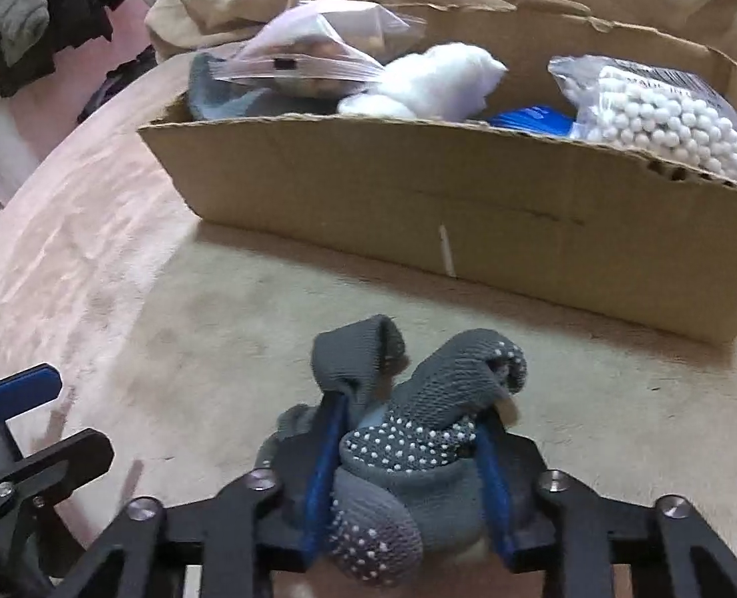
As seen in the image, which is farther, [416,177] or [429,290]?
[429,290]

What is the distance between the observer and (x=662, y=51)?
0.13 m

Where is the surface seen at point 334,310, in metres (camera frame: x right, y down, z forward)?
(-0.013, 0.004, 0.158)

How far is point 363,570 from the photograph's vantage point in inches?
3.18

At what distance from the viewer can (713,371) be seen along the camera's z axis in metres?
0.11

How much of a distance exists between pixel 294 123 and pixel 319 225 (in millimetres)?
52

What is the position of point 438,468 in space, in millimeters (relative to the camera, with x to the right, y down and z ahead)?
(17, 42, 95)

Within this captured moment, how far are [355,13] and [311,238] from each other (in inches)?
4.20

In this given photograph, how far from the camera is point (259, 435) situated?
5.46 inches

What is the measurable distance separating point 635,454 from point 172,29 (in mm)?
789

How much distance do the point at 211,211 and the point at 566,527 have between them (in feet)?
0.64

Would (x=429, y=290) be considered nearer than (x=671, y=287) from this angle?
No

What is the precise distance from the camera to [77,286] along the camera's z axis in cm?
22.2

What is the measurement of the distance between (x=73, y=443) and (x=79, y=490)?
6.4cm

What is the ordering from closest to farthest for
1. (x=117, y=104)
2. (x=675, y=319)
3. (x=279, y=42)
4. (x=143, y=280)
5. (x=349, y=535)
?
1. (x=349, y=535)
2. (x=675, y=319)
3. (x=279, y=42)
4. (x=143, y=280)
5. (x=117, y=104)

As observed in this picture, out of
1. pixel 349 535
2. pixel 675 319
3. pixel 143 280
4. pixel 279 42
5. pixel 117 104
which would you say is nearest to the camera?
pixel 349 535

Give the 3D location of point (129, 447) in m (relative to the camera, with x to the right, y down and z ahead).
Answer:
(-0.106, 0.064, 0.150)

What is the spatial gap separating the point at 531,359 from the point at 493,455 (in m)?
0.05

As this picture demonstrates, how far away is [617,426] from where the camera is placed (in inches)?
4.29

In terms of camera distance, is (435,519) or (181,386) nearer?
(435,519)

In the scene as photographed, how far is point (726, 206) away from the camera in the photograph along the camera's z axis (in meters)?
0.07

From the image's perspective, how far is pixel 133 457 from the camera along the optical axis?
14.7cm

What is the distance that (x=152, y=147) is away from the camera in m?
0.16
